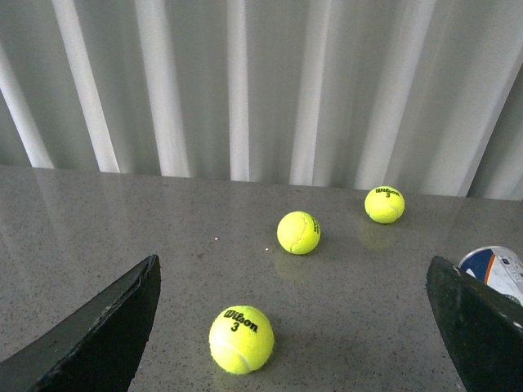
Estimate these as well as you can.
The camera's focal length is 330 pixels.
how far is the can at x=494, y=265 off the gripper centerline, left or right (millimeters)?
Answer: 272 mm to the right.
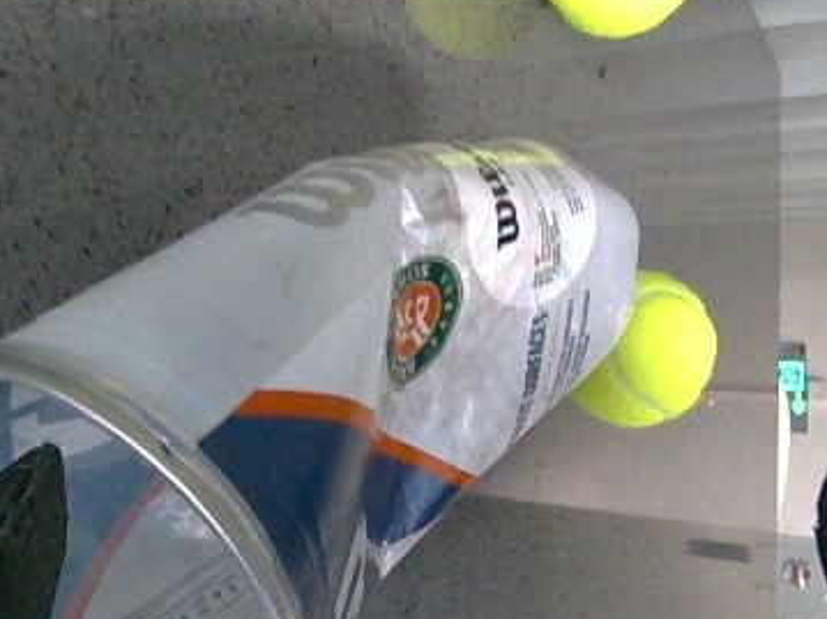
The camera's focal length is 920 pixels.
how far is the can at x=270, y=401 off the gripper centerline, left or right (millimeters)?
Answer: 19 mm to the left.
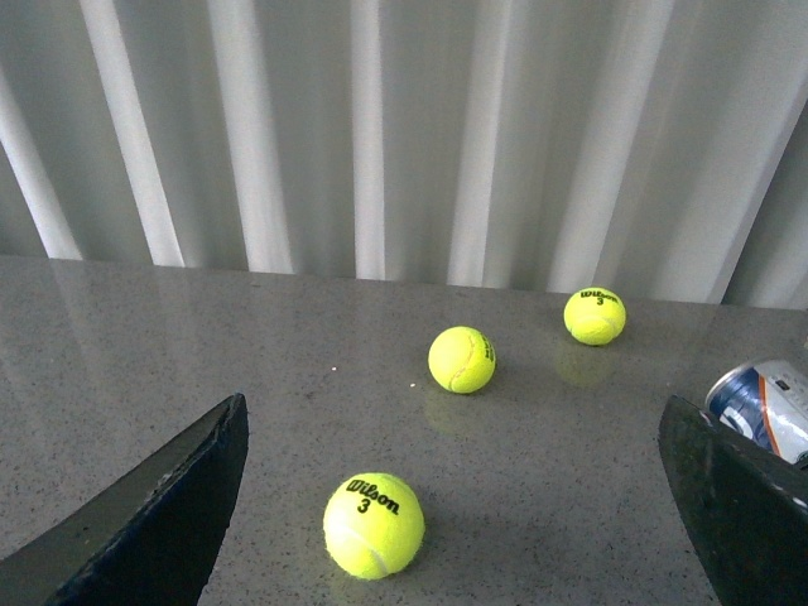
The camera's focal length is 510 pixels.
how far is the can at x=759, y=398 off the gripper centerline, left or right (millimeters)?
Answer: 261 mm to the right.
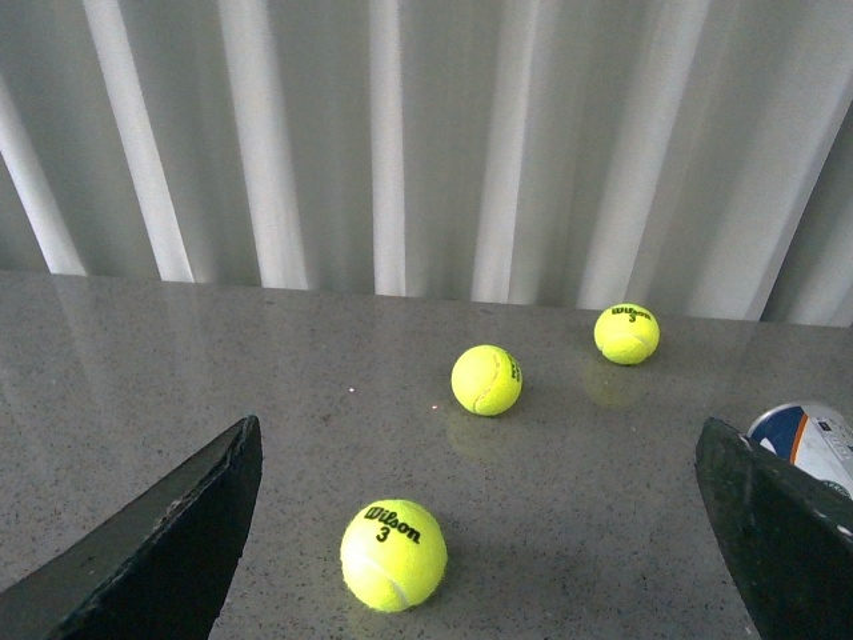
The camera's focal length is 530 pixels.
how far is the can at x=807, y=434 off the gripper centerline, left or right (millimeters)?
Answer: 267 mm to the right.
